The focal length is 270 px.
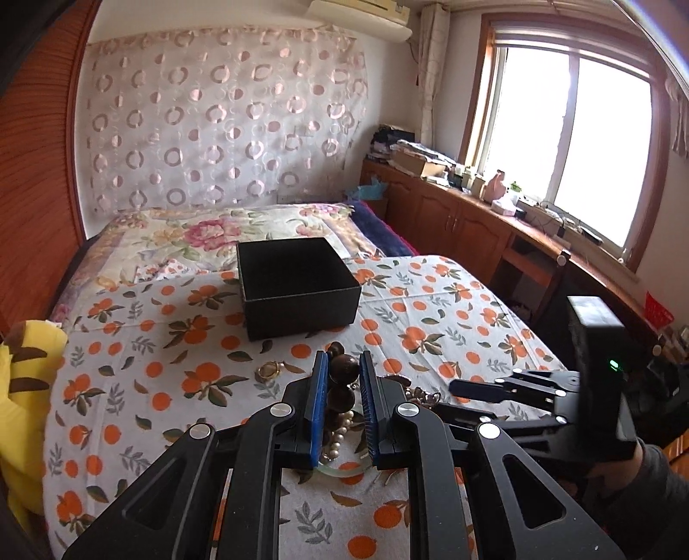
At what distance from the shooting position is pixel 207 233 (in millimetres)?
1032

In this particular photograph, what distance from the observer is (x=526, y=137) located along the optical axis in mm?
1306

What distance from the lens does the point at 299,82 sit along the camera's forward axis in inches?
60.08

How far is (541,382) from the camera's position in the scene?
0.184 m

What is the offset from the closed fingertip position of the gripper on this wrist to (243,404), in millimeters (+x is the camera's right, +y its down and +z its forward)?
(-91, 66, 83)

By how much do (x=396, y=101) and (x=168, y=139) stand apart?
193.6 cm

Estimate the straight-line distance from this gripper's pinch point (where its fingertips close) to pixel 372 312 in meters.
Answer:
0.224

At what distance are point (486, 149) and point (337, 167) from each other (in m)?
1.261

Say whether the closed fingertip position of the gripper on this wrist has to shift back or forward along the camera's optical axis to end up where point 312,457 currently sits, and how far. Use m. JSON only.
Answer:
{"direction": "back", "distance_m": 0.070}

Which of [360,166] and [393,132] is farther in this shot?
[360,166]

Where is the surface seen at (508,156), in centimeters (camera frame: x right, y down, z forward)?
(121.2, -101.2, 149.1)

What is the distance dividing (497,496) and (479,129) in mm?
2264

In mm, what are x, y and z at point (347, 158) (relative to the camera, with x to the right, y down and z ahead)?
(26, -1169, 2100)

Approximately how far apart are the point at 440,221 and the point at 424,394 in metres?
1.555

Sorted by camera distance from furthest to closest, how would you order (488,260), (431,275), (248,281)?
1. (488,260)
2. (431,275)
3. (248,281)

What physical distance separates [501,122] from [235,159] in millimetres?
2059

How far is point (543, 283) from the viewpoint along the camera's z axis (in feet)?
3.362

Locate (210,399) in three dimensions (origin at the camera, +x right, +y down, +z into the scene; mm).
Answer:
(-123, 98, 208)

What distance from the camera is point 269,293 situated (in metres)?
0.344

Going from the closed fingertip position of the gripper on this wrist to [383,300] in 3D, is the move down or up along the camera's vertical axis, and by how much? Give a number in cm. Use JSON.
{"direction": "up", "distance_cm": 2.4}

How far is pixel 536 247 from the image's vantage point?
3.390 feet

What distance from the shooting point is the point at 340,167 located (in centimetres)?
210.8

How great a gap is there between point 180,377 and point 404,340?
0.843ft

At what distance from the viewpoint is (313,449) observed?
0.062 meters

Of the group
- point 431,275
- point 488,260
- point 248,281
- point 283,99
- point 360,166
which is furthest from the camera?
point 360,166

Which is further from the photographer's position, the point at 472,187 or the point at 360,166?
the point at 360,166

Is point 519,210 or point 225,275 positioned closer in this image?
point 225,275
